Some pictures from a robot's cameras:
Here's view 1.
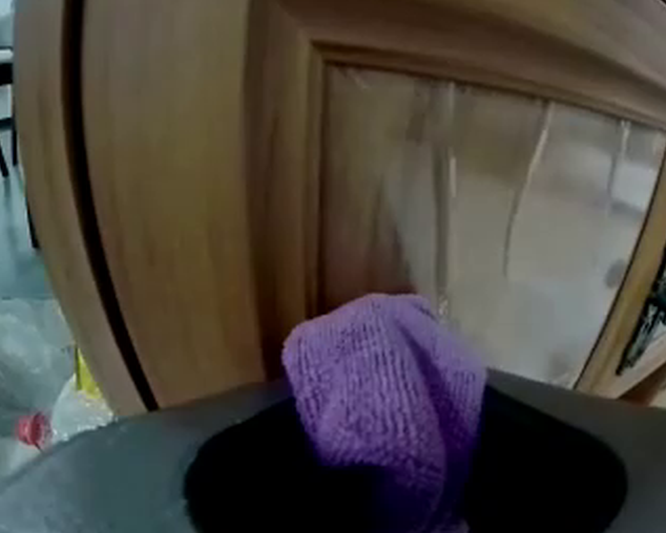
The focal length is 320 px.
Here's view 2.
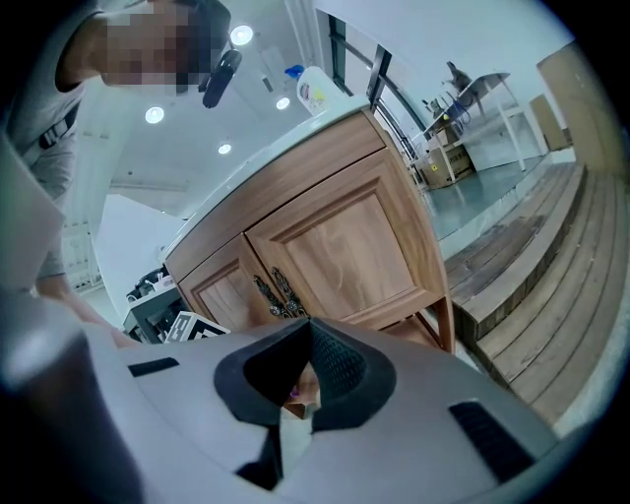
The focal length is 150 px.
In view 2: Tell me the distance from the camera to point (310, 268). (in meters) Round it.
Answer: Around 0.25 metres.
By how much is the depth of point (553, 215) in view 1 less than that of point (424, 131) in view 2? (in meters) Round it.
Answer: 1.92 metres.
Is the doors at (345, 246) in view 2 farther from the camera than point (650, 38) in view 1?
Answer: Yes.
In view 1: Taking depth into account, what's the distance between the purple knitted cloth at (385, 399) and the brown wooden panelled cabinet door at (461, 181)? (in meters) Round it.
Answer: Around 0.06 metres.
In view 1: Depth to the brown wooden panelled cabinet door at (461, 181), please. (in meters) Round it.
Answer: Around 0.08 metres.
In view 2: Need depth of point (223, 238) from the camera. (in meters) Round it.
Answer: Around 0.26 metres.
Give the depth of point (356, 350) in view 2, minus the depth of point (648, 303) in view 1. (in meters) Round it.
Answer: -0.08 metres.
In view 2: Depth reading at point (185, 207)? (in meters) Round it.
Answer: Around 4.70 metres.
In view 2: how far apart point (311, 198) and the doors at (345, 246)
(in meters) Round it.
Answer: Around 0.09 metres.
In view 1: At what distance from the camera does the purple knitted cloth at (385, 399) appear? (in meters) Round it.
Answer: Around 0.07 metres.
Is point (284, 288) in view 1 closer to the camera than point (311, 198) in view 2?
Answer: Yes.
